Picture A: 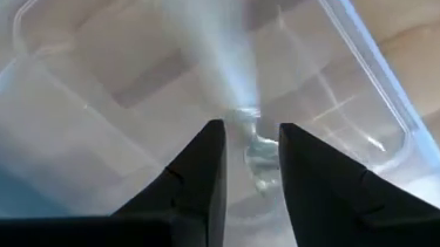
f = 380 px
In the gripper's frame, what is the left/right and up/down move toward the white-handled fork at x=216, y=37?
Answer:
left by 1.4 centimetres / up by 1.5 centimetres
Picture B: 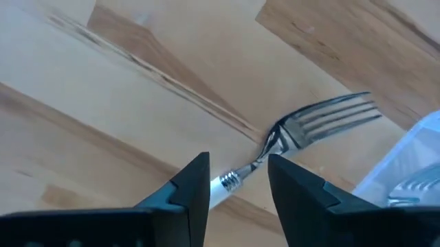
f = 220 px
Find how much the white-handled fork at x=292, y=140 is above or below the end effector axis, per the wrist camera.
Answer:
up by 0.3 centimetres
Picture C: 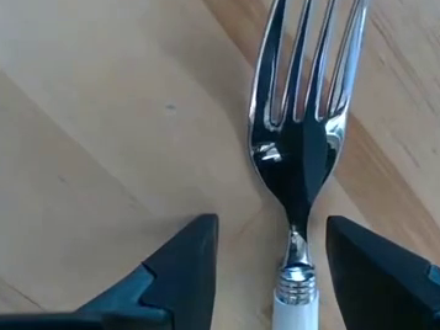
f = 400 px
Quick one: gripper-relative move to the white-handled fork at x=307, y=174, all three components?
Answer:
right by 0.5 centimetres / up by 1.9 centimetres / back by 0.6 centimetres
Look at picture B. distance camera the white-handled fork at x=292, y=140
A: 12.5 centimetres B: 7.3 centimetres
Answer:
A: 12.5 centimetres
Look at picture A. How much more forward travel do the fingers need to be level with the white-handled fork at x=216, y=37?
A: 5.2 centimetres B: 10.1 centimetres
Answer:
A: 5.2 centimetres
